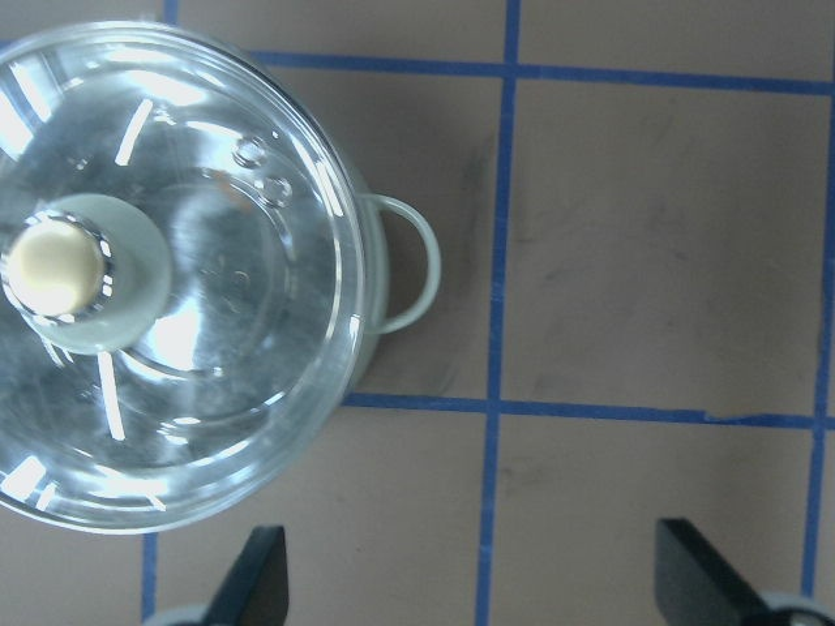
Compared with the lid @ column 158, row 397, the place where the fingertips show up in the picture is lower.
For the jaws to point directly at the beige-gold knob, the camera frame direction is up.
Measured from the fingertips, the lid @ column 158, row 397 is 23.0 cm away.
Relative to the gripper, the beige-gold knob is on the left.
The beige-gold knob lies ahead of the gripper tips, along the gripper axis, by 8.9 cm.
